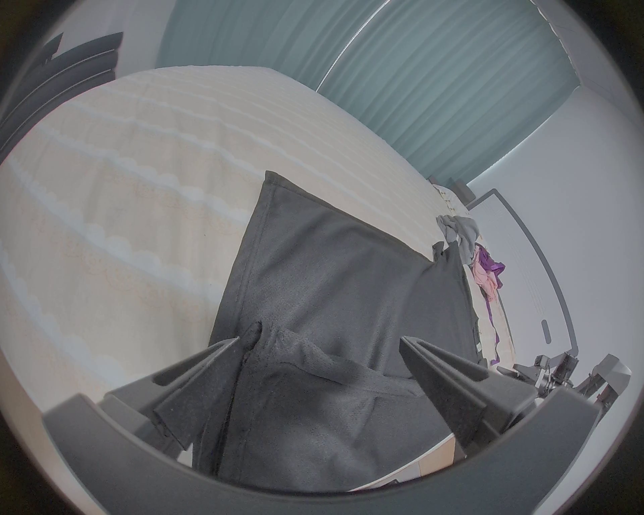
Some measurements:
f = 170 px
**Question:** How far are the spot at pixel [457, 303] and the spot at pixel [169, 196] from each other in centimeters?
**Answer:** 54.2 cm

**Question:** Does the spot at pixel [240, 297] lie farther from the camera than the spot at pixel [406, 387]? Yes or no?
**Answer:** No

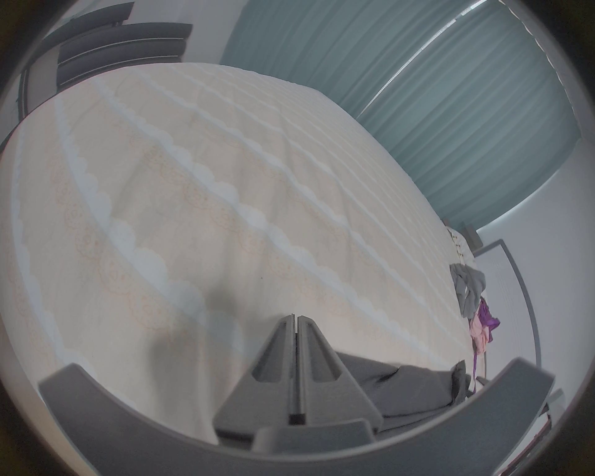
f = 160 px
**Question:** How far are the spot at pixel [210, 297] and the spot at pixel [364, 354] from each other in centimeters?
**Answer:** 14.0 cm

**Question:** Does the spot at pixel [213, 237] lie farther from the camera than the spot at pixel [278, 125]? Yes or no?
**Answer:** No

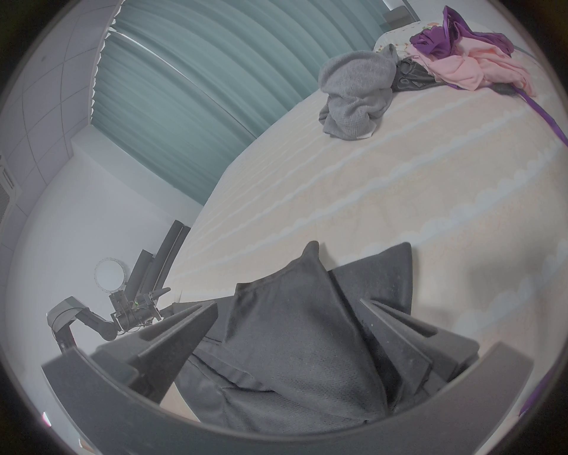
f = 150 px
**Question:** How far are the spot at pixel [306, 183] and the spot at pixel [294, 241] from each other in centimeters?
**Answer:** 10.8 cm

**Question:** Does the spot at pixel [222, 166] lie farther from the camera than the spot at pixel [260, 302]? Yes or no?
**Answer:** Yes

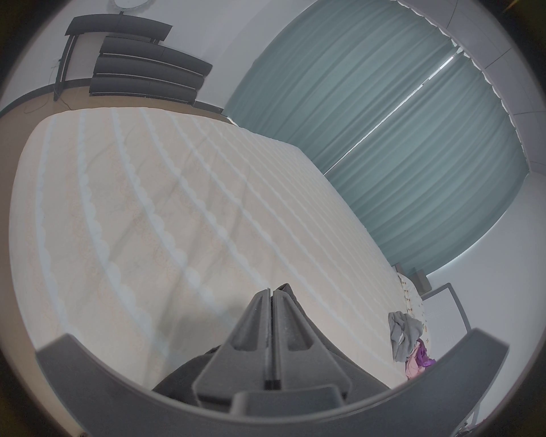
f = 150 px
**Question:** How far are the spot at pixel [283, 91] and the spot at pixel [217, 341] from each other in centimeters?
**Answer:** 206.3 cm

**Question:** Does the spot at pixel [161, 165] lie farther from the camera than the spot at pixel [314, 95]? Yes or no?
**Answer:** No

